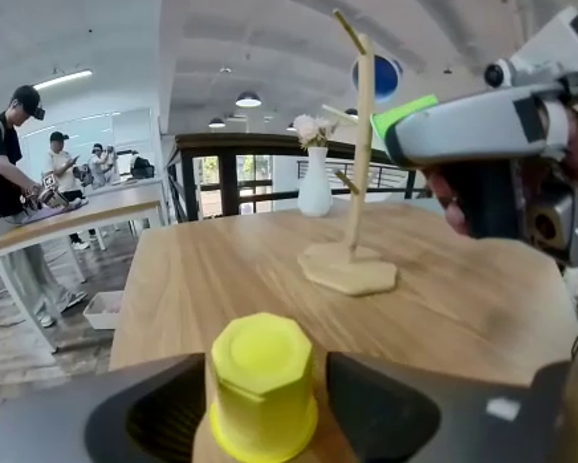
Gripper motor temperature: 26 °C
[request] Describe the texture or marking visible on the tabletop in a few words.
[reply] Light wood grain
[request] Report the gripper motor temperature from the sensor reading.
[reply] 26 °C
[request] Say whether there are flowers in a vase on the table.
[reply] Yes, there are.
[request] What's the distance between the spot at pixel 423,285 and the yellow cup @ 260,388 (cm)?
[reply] ~31 centimeters.
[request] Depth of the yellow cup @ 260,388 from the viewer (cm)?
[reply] ~6 centimeters.
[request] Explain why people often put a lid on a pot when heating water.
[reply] A lid traps heat and steam, so the water boils faster.
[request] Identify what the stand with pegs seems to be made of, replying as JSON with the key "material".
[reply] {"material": "wood"}
